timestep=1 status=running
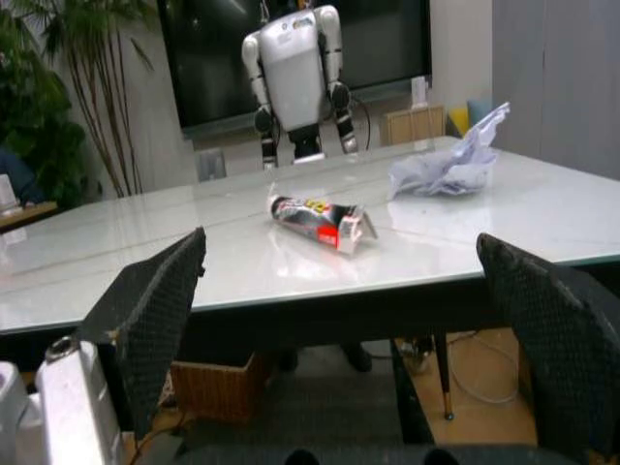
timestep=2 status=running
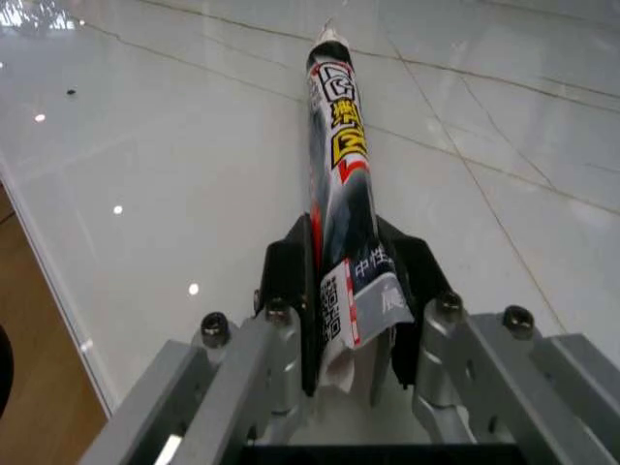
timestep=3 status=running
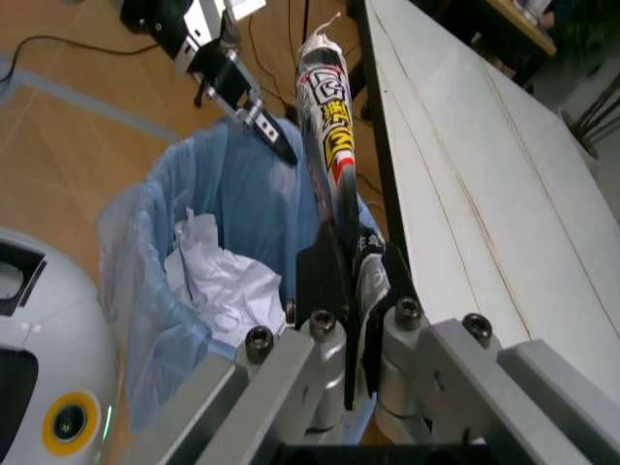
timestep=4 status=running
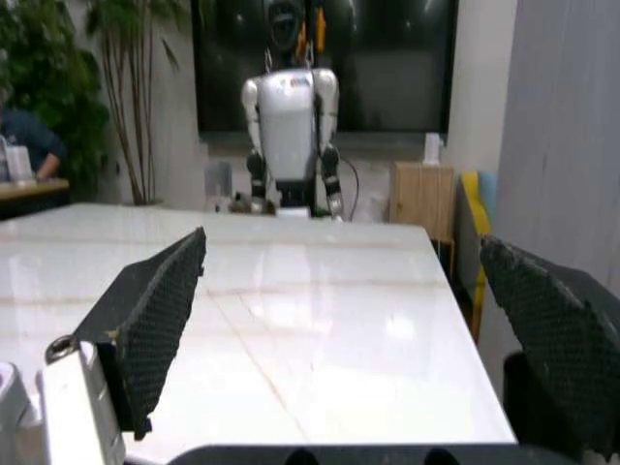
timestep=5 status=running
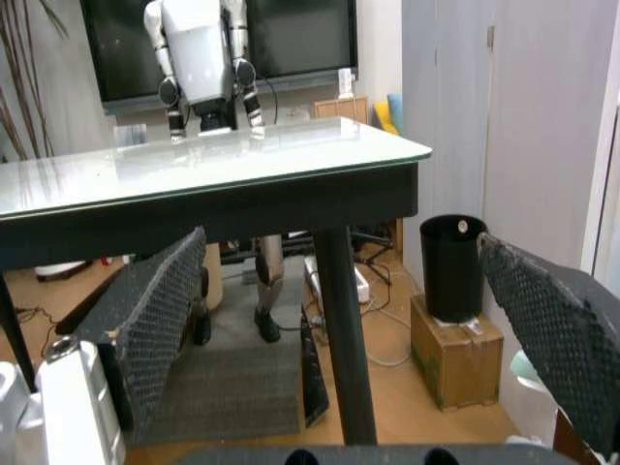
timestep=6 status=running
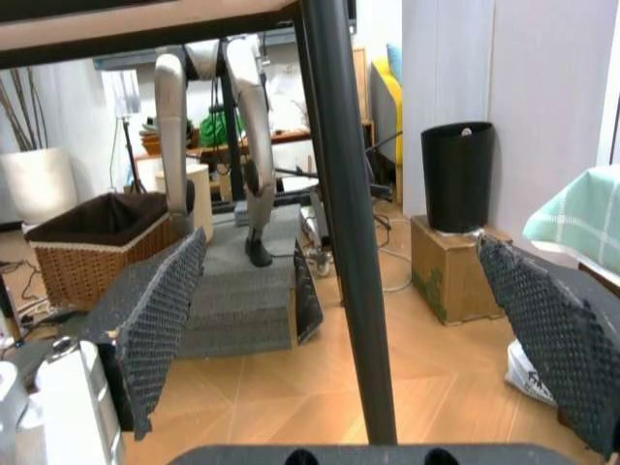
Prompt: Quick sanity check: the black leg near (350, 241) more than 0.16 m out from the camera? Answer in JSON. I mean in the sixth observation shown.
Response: {"estimate": true}

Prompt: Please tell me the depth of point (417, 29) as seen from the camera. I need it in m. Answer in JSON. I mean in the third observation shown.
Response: {"estimate_m": 0.72}

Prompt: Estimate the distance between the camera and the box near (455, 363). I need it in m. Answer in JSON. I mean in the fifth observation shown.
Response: {"estimate_m": 1.01}

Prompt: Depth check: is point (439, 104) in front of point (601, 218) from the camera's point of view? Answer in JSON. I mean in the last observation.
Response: {"estimate": false}

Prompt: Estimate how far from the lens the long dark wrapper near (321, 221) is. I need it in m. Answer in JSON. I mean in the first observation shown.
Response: {"estimate_m": 0.34}

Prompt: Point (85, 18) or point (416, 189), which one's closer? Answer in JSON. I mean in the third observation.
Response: {"estimate": "point (416, 189)"}

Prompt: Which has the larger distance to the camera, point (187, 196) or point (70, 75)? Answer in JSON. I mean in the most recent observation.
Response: {"estimate": "point (70, 75)"}

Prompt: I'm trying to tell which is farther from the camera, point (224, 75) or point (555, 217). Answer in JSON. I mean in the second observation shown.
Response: {"estimate": "point (224, 75)"}

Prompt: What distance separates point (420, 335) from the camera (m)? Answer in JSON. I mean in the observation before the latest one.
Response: {"estimate_m": 1.16}

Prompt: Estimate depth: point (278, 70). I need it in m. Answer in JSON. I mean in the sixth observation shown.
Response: {"estimate_m": 2.41}

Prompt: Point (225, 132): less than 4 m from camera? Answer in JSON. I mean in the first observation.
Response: {"estimate": true}

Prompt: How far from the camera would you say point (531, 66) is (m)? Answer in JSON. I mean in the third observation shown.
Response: {"estimate_m": 1.69}

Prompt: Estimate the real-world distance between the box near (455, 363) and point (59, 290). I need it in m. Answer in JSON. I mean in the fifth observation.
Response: {"estimate_m": 2.53}

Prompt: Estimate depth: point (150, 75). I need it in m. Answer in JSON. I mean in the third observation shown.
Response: {"estimate_m": 1.28}

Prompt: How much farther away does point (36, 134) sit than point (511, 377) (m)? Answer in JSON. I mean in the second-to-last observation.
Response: {"estimate_m": 1.44}

